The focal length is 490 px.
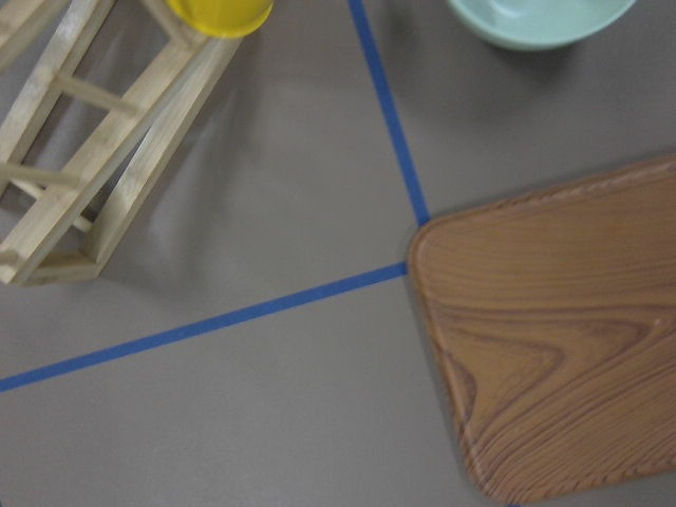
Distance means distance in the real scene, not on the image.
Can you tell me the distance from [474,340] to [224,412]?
0.20 m

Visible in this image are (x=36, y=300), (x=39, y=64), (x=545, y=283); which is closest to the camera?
(x=545, y=283)

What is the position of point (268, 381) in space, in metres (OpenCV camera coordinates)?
(-0.054, 0.096, 0.377)

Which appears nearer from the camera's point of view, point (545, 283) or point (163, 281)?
point (545, 283)

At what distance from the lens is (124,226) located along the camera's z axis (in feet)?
1.23

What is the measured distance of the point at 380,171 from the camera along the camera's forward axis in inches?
14.26

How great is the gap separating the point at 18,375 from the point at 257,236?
22.9 cm

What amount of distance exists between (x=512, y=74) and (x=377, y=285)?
180 millimetres

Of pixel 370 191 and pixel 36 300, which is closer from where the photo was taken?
pixel 370 191

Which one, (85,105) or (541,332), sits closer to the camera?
(541,332)

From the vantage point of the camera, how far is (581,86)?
13.60 inches

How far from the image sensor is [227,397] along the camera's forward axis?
1.250 ft

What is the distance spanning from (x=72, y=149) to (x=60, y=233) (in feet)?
0.38

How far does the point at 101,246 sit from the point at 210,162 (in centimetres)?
10.3

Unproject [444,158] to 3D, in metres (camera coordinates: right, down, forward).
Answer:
(0.077, -0.071, 0.357)

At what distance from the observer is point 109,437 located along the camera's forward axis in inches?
15.42

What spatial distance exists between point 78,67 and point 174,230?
149 millimetres

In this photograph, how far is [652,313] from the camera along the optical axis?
337mm

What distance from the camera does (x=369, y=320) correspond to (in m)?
0.37

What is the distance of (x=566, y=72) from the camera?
0.35m

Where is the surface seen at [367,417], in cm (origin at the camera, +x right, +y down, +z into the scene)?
(2.1, 12.2, 37.1)

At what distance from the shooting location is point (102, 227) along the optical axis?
1.209 feet

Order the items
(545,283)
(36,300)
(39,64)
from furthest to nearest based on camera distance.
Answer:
(36,300) > (39,64) > (545,283)
